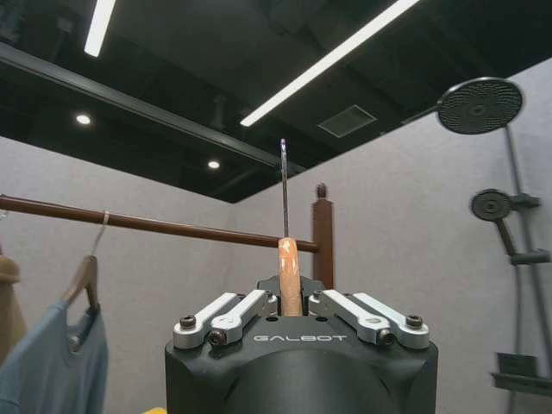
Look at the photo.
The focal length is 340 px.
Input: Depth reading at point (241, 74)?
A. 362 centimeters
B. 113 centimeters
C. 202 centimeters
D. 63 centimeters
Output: A.
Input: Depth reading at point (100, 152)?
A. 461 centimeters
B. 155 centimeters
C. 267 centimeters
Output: A.
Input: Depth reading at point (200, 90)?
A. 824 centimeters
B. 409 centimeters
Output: B.
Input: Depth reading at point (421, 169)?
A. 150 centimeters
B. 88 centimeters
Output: A.
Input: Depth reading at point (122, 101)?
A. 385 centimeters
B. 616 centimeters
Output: A.
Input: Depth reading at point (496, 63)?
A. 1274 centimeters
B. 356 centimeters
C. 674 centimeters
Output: B.
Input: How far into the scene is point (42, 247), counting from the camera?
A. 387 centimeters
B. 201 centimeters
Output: B.
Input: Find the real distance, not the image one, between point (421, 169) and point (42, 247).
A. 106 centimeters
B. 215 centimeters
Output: B.
